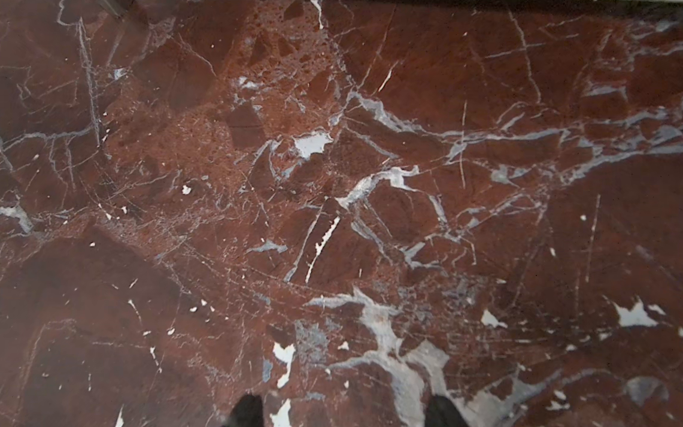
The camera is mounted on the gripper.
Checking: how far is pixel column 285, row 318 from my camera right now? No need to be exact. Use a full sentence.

Along the camera's viewing axis, pixel column 285, row 318 is 19 centimetres out.

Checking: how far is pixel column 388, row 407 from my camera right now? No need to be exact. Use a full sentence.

Along the camera's viewing axis, pixel column 388, row 407 is 17 centimetres out.

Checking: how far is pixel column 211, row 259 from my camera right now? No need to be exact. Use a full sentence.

Along the camera's viewing axis, pixel column 211, row 259 is 21 centimetres out.

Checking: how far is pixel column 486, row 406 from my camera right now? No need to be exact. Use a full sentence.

Along the camera's viewing axis, pixel column 486, row 406 is 16 centimetres out.

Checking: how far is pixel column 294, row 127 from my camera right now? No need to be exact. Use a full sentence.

Along the camera's viewing axis, pixel column 294, row 127 is 23 centimetres out.

